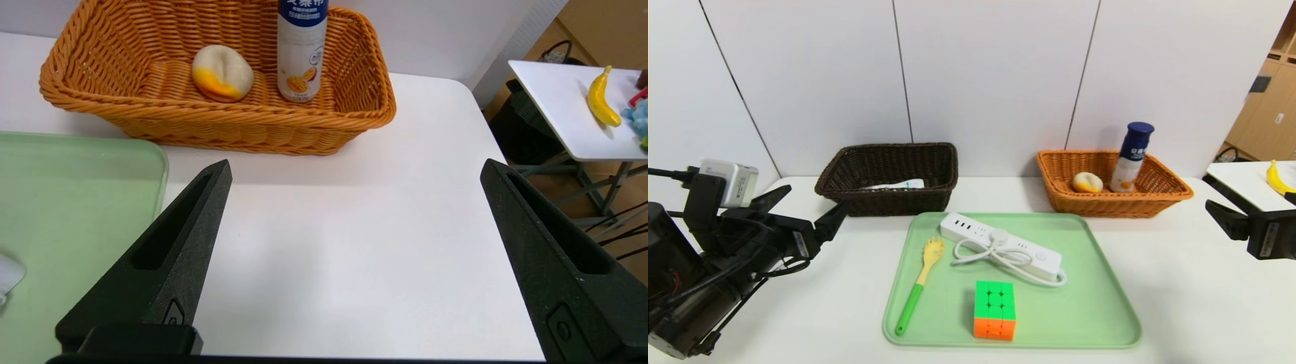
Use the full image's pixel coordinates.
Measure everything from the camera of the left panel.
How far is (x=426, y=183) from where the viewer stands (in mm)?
382

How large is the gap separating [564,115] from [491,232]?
842 millimetres

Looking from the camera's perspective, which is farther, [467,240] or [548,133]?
[548,133]

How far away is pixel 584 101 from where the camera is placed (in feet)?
3.378

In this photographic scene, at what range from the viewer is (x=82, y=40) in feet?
0.958

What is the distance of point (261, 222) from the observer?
31.2 centimetres

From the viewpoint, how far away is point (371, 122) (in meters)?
0.291

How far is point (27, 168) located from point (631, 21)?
10.831 ft

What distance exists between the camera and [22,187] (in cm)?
28.3

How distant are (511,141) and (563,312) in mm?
1750

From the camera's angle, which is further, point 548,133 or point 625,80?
point 548,133

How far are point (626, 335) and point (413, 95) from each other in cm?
44.0

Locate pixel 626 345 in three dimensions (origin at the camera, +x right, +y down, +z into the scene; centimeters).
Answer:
(5.8, 3.1, 6.4)

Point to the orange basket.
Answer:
(202, 126)

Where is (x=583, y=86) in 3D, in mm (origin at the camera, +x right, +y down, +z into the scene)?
(853, -333, 1085)

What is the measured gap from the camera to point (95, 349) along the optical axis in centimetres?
5.8

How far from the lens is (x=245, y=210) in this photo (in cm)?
31.6

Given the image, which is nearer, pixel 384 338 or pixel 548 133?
pixel 384 338
